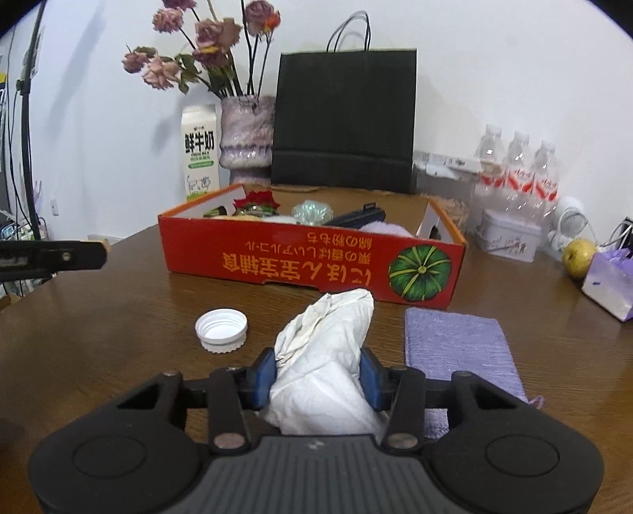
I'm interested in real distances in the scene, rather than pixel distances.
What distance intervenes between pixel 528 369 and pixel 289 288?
24.1 cm

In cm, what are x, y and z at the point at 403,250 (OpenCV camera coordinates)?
(7.6, -3.1, 25.0)

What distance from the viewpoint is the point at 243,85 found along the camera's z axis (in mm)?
509

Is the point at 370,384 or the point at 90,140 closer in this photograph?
the point at 370,384

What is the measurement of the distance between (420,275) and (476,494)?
0.236m

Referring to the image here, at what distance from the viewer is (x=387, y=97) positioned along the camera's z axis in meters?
0.388

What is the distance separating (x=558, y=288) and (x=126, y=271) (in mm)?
603

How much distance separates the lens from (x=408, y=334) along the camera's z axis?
229 millimetres

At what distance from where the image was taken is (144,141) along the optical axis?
69.2 centimetres

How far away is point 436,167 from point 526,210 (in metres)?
0.210

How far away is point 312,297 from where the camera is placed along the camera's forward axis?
0.284 metres

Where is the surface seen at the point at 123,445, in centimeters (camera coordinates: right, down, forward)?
(-4.1, 3.4, 4.6)

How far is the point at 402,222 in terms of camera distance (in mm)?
452

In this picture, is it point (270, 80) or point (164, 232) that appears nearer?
point (164, 232)

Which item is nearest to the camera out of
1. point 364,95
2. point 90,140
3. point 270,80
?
point 364,95

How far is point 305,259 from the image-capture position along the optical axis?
0.276 metres

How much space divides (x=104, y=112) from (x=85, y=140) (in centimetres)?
18.3

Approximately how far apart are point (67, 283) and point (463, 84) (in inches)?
29.37

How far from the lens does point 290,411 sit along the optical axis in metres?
0.100

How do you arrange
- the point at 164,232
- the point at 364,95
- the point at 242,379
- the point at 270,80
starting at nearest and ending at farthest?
the point at 242,379 < the point at 164,232 < the point at 364,95 < the point at 270,80

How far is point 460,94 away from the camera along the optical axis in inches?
16.92

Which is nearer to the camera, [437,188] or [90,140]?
[437,188]

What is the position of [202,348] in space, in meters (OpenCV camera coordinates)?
(-0.089, 0.049, 0.213)
